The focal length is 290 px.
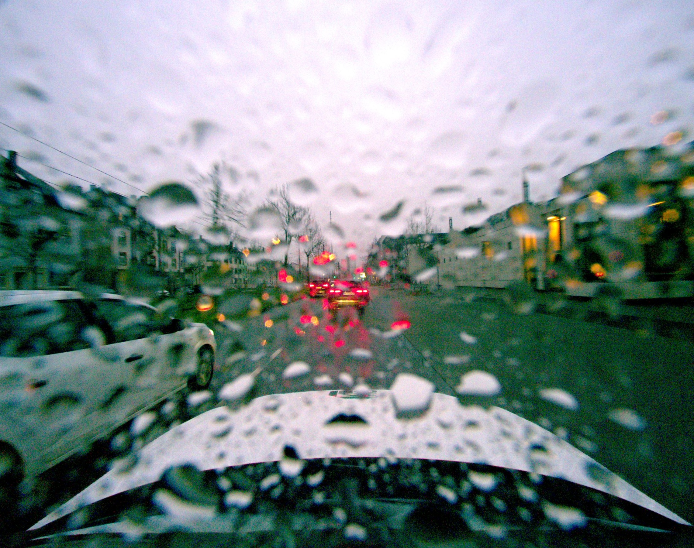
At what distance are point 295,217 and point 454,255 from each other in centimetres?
2114

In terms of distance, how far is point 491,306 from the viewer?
40.5 feet

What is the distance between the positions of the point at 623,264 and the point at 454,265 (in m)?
25.3

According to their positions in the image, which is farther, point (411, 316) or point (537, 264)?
point (537, 264)

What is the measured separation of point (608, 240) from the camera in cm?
1118

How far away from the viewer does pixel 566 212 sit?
530 inches

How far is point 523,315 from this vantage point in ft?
30.9

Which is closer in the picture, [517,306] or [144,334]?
[144,334]

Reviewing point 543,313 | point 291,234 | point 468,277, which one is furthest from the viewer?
point 468,277

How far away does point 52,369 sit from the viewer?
2.12 metres

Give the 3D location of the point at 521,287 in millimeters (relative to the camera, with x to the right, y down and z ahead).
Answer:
(12820, 1002, 21588)

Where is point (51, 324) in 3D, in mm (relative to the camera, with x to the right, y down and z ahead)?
(-2227, 375, 2228)

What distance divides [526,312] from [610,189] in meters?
5.92

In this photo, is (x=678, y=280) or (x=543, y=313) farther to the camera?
(x=678, y=280)

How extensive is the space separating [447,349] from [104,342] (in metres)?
5.58

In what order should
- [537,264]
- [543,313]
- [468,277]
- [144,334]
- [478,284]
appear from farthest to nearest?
1. [468,277]
2. [478,284]
3. [537,264]
4. [543,313]
5. [144,334]

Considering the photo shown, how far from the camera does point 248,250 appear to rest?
52.8m

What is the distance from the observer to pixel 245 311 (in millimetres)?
13237

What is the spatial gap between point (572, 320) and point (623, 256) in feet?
16.7

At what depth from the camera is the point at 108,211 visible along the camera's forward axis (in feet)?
155

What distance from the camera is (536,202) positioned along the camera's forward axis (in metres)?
21.7

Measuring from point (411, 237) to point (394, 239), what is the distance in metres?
12.1

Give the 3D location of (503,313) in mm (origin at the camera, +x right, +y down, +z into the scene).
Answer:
(5490, 1363, 10302)
